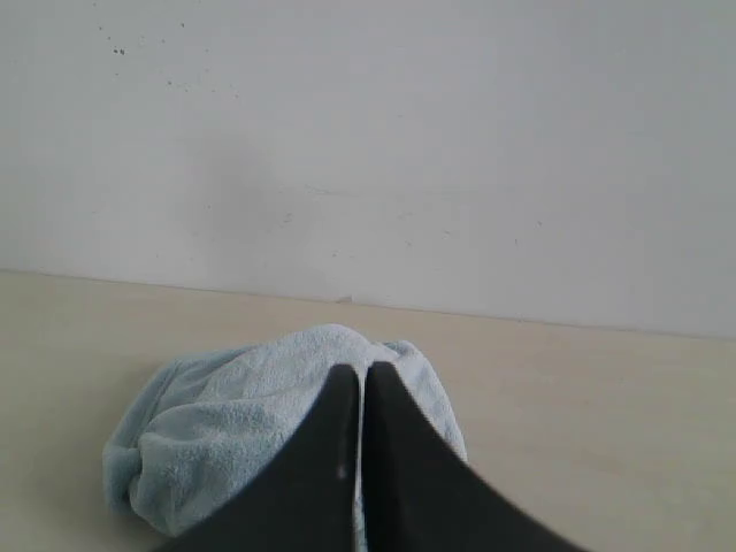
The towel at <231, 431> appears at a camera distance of 33.0 cm.
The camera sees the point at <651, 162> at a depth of 55.8 cm.
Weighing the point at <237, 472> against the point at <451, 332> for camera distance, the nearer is the point at <237, 472>.
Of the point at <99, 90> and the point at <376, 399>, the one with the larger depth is the point at <99, 90>.
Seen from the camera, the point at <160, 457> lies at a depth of 33.0 cm.
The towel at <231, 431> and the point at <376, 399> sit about 25.7 cm from each other.
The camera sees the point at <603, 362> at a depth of 57.7 cm.
